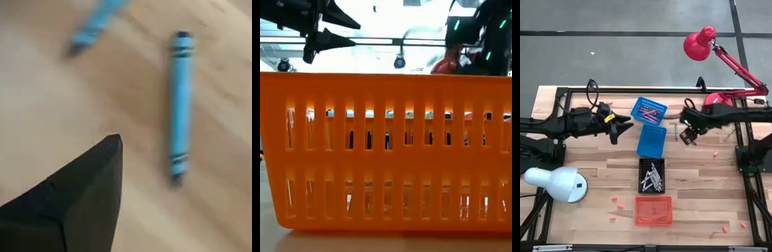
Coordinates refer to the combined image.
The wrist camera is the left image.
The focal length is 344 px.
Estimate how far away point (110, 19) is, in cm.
19.8
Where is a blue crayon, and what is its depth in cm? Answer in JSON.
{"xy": [180, 103], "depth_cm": 20.2}
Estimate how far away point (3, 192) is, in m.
0.203
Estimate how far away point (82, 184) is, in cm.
7.0
